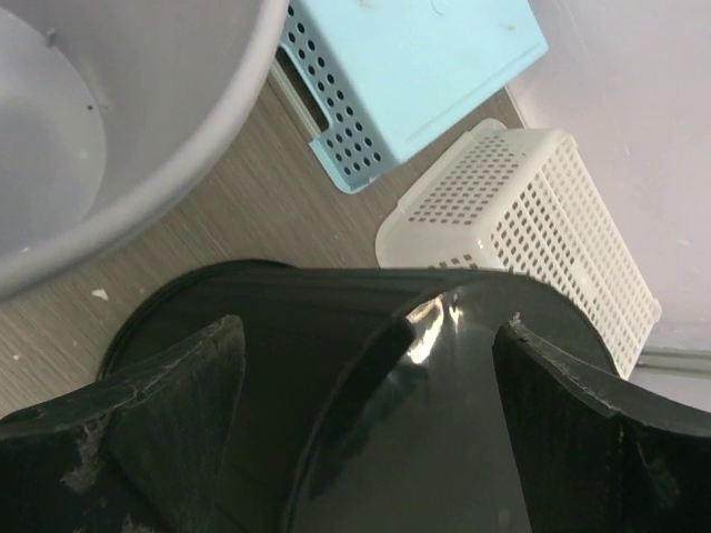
How far must the end effector move forward until its tips are level with the blue basket at pixel column 401, row 61, in millimeters? Answer in a sentence. -> The blue basket at pixel column 401, row 61 lies ahead of the gripper tips, along the gripper axis, by 315 mm.
Do we move right or left to line up with the white basket at pixel column 502, row 210? Answer in a sentence. -> The white basket at pixel column 502, row 210 lies to the gripper's right.
How far should the end effector advance along its axis to be level with the white basket at pixel column 502, row 210, in millimeters? Answer in a sentence. -> The fingertips would draw even with the white basket at pixel column 502, row 210 after a forward move of 241 mm.
Is the gripper more to the left than the blue basket at pixel column 401, row 61 is? -> yes
